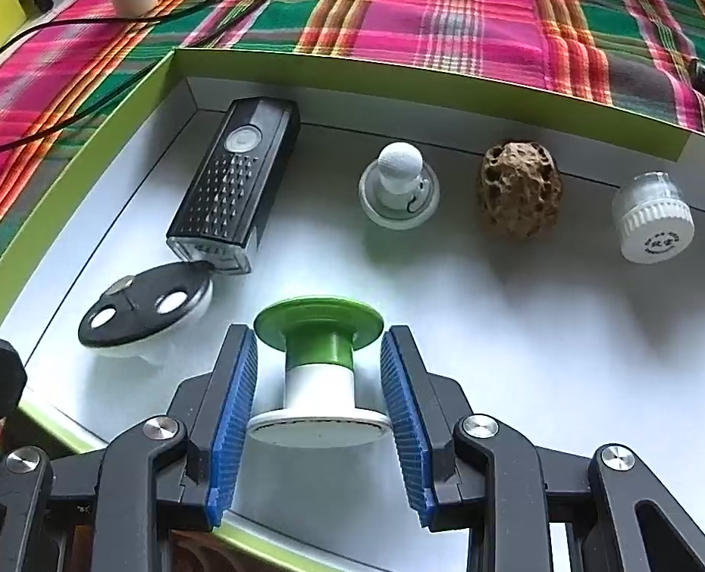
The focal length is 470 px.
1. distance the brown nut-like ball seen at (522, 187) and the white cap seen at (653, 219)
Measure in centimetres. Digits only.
4.3
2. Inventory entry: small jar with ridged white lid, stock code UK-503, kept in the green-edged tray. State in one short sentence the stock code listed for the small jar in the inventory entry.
The stock code listed for the small jar is UK-503.
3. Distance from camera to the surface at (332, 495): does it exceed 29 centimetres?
No.
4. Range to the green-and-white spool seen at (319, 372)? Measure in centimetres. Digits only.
10.5
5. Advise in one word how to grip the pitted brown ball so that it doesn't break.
Gently
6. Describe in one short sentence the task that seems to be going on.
The gripper seems to be picking up a spool-shaped object from a shallow box.
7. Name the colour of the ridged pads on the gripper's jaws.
Blue
